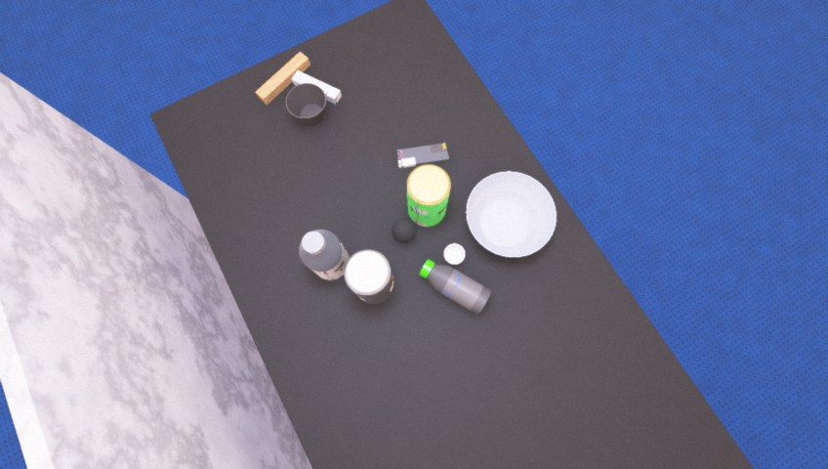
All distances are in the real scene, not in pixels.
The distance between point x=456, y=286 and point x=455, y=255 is 3 inches.
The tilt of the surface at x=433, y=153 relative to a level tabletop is 0 degrees.
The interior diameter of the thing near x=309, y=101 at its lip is 3 inches.
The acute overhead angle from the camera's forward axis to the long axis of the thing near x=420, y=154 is 81 degrees.
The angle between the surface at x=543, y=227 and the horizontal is 62 degrees.
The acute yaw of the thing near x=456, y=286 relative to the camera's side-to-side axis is 31 degrees.
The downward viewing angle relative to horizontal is 75 degrees.
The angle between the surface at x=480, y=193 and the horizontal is 63 degrees.
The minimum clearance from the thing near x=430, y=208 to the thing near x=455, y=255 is 2 inches.
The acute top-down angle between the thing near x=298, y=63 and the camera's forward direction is 42 degrees.
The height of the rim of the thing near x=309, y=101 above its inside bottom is 2 inches.
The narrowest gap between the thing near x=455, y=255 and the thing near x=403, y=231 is 2 inches.
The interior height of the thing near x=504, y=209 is 2 inches.
